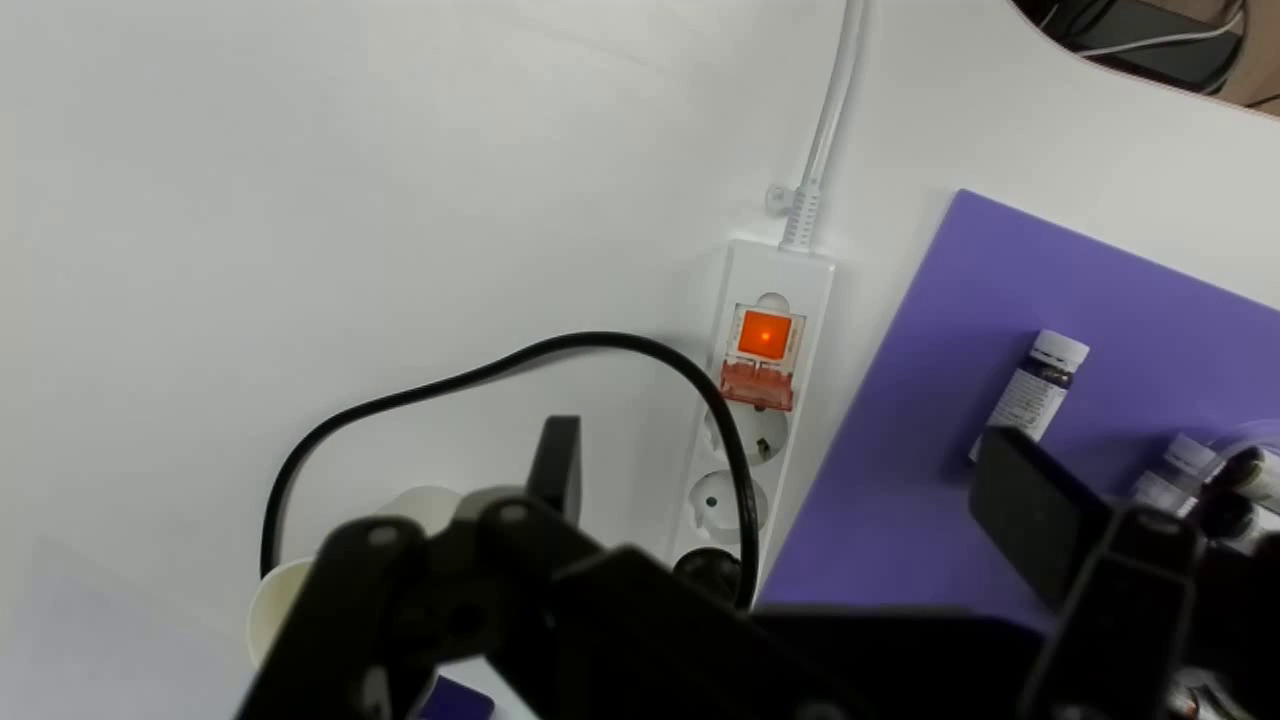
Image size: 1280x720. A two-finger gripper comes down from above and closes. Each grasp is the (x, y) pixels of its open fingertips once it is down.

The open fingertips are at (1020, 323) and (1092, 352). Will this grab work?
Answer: Yes

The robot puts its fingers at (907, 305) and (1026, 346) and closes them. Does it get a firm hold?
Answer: No

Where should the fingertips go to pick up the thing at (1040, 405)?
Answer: [[994, 355], [1077, 387]]

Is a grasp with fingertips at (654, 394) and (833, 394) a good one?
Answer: Yes

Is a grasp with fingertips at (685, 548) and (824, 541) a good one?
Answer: No

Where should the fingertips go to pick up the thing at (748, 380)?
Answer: [[665, 408], [827, 434]]

